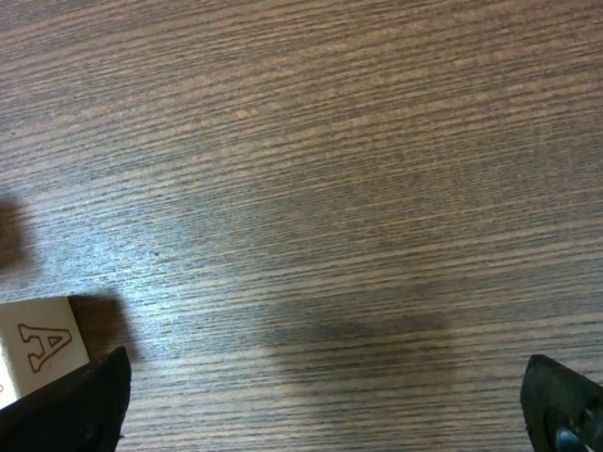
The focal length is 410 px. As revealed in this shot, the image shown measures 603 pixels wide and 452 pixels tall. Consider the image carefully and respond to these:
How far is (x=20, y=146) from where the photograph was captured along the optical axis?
160 mm

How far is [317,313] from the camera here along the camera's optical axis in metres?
0.13

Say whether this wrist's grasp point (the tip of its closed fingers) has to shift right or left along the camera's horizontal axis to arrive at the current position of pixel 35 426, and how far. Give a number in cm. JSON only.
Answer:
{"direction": "left", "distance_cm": 4.9}

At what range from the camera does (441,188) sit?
123mm

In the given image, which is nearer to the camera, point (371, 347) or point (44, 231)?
point (371, 347)

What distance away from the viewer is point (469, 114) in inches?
4.84

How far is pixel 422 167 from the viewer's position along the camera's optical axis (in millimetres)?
125

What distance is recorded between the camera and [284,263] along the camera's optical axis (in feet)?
0.44

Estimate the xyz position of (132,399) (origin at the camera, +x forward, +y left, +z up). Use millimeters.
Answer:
(142, 57, -59)

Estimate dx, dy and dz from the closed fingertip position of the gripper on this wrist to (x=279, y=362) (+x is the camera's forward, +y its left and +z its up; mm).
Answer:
(37, 13, -9)

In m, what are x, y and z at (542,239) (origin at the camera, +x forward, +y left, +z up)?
(0.116, -0.071, -0.004)

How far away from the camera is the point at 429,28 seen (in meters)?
0.13

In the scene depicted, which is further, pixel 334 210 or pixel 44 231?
pixel 44 231

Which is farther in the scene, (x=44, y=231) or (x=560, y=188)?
(x=44, y=231)

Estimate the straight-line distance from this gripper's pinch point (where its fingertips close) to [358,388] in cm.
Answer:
3.6

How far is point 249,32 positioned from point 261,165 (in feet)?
0.15

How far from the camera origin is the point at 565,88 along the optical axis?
0.12m

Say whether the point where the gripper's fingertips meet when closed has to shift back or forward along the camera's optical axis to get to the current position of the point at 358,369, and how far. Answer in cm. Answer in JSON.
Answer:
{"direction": "forward", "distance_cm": 3.1}

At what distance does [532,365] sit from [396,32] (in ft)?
0.35

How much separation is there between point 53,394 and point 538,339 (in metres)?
0.12

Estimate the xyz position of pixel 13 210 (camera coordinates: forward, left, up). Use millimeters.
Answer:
(158, 108, 6)

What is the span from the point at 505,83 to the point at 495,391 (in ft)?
0.30

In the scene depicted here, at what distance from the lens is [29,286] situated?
0.507ft

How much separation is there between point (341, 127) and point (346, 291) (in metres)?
0.05

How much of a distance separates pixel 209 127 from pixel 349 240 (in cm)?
6.2
